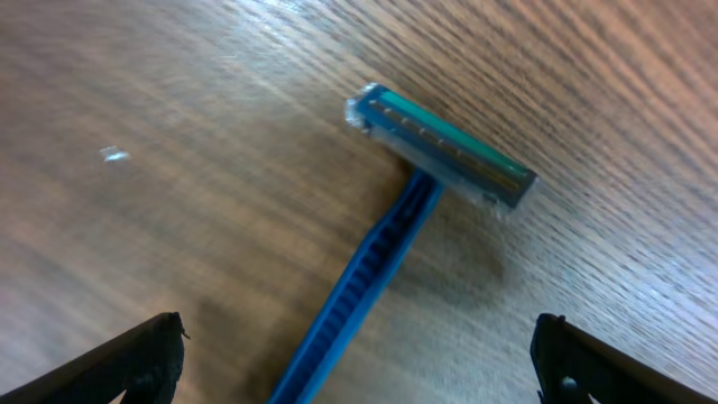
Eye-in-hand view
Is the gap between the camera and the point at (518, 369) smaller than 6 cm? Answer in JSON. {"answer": false}
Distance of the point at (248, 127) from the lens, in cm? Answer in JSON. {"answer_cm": 9.3}
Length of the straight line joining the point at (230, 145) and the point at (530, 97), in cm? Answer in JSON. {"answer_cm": 7.6}
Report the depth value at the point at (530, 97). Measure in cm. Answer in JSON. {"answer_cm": 8.9}
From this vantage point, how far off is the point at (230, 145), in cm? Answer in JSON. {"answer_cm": 9.4}
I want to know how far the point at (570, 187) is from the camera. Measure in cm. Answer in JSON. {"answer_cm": 9.6}
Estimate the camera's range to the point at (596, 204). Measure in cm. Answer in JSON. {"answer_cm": 9.8}
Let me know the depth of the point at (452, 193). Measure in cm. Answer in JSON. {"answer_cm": 9.7}
